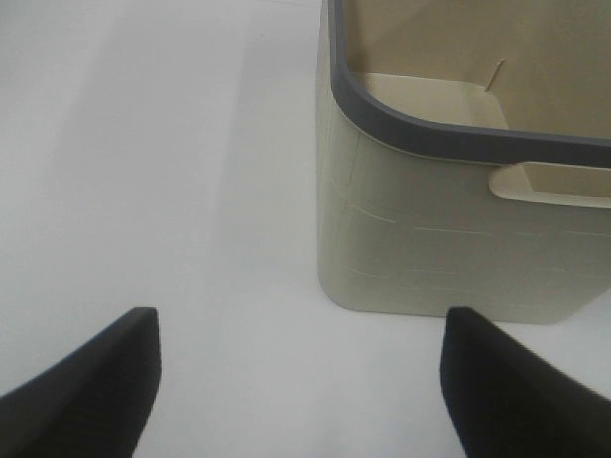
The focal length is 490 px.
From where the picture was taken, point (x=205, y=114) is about 53.0 cm away.
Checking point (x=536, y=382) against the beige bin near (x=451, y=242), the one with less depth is point (x=536, y=382).
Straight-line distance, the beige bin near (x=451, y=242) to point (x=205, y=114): 32.5 cm.
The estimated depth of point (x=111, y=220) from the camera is 43.7 cm.
